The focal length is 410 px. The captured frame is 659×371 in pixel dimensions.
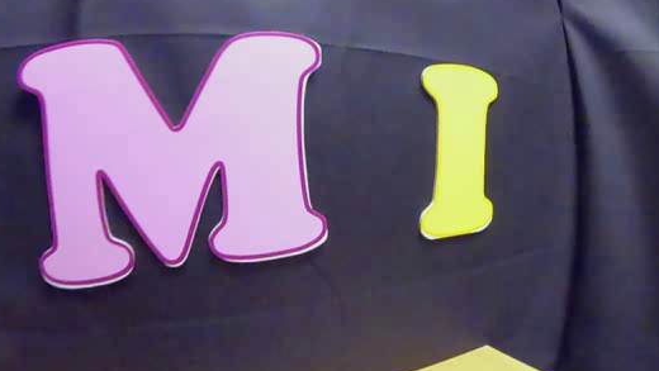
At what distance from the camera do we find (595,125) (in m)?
0.751

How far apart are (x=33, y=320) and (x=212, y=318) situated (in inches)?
8.91

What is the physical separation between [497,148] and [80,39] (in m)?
0.659

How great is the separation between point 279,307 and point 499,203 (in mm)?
431

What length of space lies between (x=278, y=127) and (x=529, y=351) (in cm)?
71.9

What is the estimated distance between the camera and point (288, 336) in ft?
1.650

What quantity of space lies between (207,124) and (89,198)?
0.521ft

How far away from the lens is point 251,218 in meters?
0.468

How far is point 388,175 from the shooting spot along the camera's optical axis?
0.568m

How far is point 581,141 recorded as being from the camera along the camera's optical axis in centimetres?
77.6

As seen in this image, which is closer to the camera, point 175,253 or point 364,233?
point 175,253

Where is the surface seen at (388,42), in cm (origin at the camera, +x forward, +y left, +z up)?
(56.5, -8.3, 24.4)

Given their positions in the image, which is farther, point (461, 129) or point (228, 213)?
point (461, 129)

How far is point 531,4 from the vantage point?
74.3cm

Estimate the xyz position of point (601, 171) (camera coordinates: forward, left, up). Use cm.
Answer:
(73.6, -58.5, 4.5)

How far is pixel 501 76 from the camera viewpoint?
676 mm

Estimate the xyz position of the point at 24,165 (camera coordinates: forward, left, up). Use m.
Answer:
(0.343, 0.327, 0.031)

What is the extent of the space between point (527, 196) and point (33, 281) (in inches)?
31.27

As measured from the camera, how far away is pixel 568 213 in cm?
75.7

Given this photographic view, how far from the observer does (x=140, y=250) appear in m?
0.407
